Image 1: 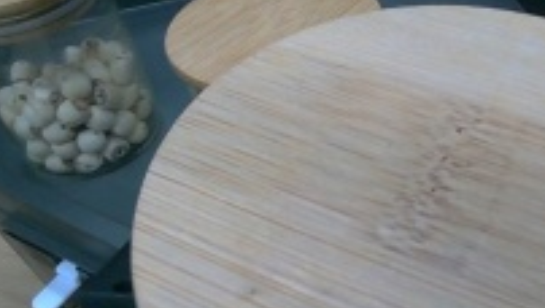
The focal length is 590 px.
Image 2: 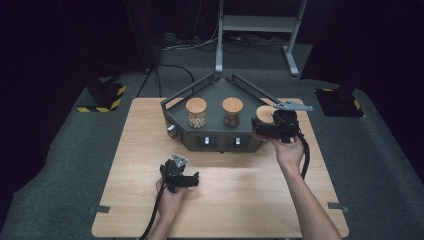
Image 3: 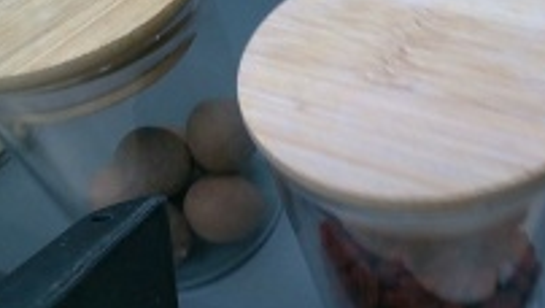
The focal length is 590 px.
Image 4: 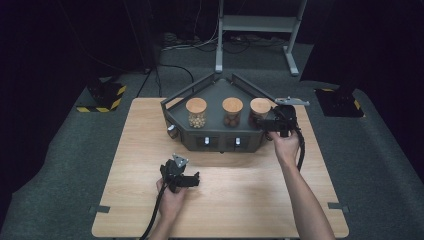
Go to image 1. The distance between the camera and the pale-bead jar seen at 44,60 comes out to 242 mm.
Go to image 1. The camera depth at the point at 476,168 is 75 mm.
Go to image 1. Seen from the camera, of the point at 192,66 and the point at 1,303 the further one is the point at 1,303.
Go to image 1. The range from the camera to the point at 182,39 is 188 mm.
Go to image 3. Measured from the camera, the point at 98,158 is 149 mm away.
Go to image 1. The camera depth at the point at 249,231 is 75 mm.
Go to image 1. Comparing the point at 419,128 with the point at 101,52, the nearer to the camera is the point at 419,128.
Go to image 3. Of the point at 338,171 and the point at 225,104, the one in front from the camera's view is the point at 338,171.
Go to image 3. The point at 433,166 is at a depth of 87 mm.
